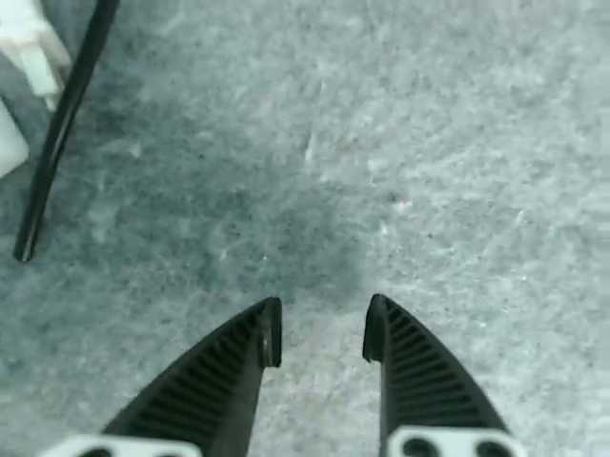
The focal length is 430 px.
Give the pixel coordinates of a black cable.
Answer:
(62, 125)

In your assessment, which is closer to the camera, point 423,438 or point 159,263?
point 423,438

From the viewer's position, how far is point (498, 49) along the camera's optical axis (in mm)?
139

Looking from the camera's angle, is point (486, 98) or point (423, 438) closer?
point (423, 438)

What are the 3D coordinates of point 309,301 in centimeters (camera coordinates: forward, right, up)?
(14.2, -0.1, -2.4)

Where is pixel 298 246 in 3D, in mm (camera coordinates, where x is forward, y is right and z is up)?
(141, -5, -6)

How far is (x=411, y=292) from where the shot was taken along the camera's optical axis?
14.2cm

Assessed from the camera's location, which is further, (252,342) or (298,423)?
(298,423)

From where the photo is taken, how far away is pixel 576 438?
0.144 meters

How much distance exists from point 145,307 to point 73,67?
0.261 ft

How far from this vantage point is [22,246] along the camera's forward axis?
0.140 m

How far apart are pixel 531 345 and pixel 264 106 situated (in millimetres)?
118

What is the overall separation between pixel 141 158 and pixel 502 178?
118mm

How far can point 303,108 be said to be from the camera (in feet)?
0.458

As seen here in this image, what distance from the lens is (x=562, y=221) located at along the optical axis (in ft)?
0.464

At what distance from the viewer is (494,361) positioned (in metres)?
0.143

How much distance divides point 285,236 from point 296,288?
17 millimetres

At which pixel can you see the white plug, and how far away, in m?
(33, 49), 0.118 m

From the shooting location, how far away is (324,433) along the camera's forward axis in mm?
145
